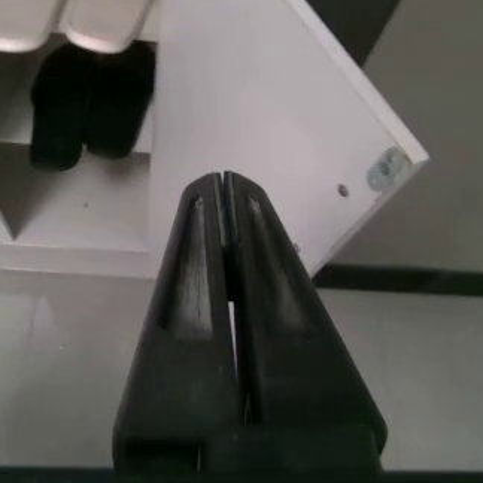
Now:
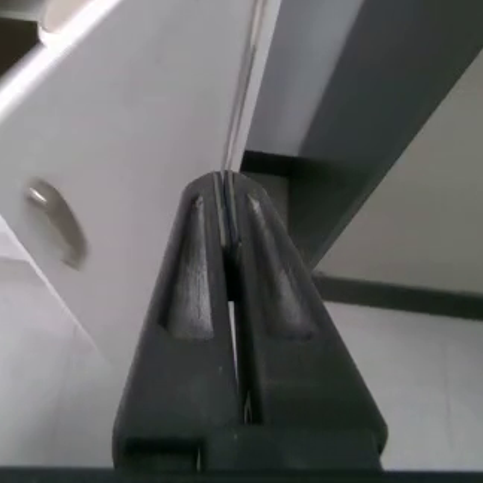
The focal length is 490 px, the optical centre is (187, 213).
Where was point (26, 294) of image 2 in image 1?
out of view
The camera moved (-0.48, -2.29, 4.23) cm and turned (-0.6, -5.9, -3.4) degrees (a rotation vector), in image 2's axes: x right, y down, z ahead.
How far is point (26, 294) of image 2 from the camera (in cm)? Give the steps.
In image 1: out of view, so can't triangulate
Estimated depth: about 103.8 cm
